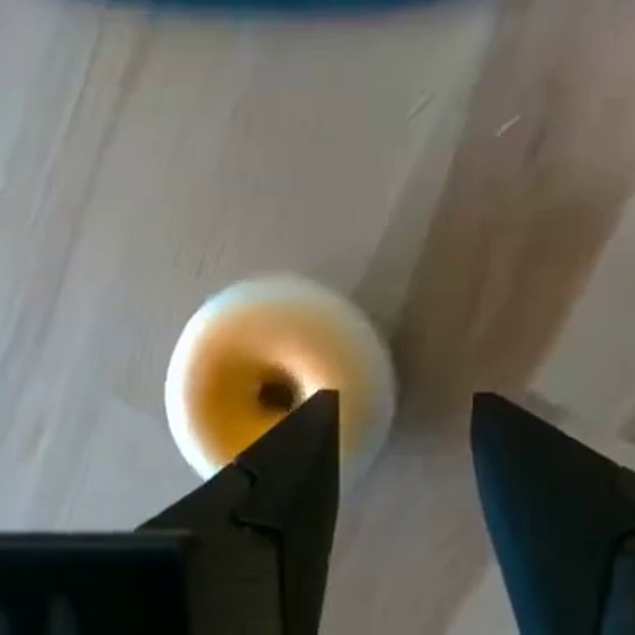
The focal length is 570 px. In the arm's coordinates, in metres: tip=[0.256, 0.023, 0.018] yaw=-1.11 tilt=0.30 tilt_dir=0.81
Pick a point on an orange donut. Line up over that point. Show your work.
Orange donut: pixel (279, 341)
Where the gripper would land: (418, 401)
Error right in the picture ≈ -0.027 m
Error up in the picture ≈ 0.015 m
Picture right, in the arm's axes = (cos(yaw), sin(yaw)) = (cos(-1.11), sin(-1.11)) = (0.445, -0.896)
Picture up, in the arm's axes = (-sin(yaw), cos(yaw)) = (0.896, 0.445)
Move = error right · picture right + error up · picture up = -0.027 · (0.445, -0.896) + 0.015 · (0.896, 0.445) = (0.001, 0.031) m
Target = tip + move = (0.256, 0.023) + (0.001, 0.031) = (0.257, 0.054) m
Length of the move = √(0.001² + 0.031²) = 0.031 m
Lined up before the move (within 0.02 m)? 0.031 ≥ 0.02, so no
